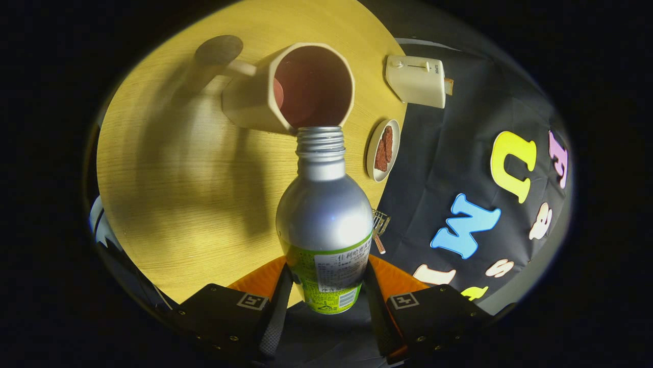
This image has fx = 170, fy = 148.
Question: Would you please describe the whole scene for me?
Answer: A gripper with orange and black fingers is holding a bottle in front of a faceted container on a wooden-looking surface. A small dish and a toaster-like object sit near the edge of that surface. Colourful letter shapes lie on dark fabric to the right.

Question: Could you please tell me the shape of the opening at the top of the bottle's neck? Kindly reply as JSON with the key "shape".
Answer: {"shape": "round"}

Question: The silver metal bottle at pixel <325, 209> vs the cream toaster at pixel <416, 81>: is the first one nearer the camera?
Answer: yes

Question: How far is the small white dish at pixel <383, 149> from where the picture was taken, in centimetres?
Answer: Somewhere near 43.8 centimetres.

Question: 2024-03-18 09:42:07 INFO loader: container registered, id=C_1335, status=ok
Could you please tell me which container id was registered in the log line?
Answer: C_1335

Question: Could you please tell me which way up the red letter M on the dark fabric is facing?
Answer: The M is blue, not red; it is tilted.

Question: Can you measure the beige faceted cup at pixel <286, 89> to the small white dish at pixel <383, 149>, in centimetres?
Answer: Just about 34.4 centimetres.

